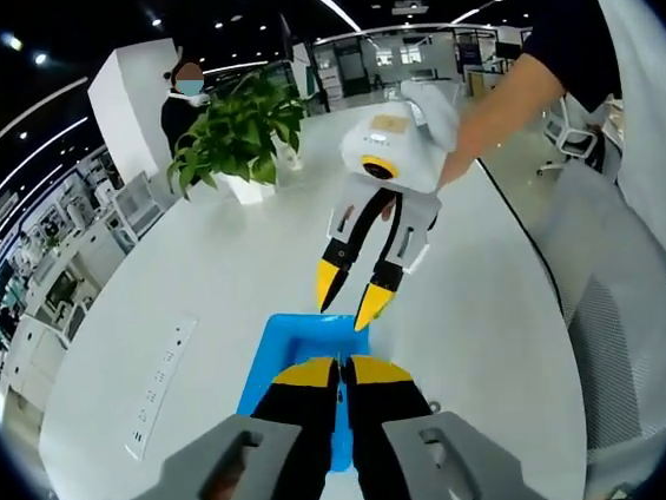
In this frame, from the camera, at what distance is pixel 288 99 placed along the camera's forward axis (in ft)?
1.761

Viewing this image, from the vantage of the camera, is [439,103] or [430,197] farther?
[430,197]

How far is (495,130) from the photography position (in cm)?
19.5

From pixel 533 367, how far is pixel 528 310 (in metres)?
0.081

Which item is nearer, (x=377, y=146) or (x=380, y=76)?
(x=377, y=146)

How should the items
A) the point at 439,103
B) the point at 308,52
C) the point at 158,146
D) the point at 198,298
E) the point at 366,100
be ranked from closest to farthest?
the point at 439,103
the point at 198,298
the point at 308,52
the point at 158,146
the point at 366,100

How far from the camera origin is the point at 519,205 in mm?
1640

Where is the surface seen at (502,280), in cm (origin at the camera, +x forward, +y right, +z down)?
(29.3, 24.0, 4.4)

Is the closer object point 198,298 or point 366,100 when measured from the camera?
point 198,298

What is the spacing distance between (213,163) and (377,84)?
6124 mm

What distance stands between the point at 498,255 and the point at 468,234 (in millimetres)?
69

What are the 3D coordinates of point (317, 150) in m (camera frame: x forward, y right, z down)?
(0.909, -0.061, -0.384)

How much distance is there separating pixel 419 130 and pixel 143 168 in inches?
129.08

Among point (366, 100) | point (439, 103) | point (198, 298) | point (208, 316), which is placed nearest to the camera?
point (439, 103)

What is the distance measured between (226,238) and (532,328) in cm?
62.9

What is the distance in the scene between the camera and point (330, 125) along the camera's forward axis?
123.2cm

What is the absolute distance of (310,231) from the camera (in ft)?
1.643

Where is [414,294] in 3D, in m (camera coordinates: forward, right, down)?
(0.325, 0.111, 0.061)

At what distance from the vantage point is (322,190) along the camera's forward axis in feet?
2.068

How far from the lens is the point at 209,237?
60.7 centimetres

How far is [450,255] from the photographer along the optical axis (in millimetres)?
357

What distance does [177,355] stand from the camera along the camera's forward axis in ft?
1.094

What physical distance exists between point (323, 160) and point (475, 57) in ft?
19.041
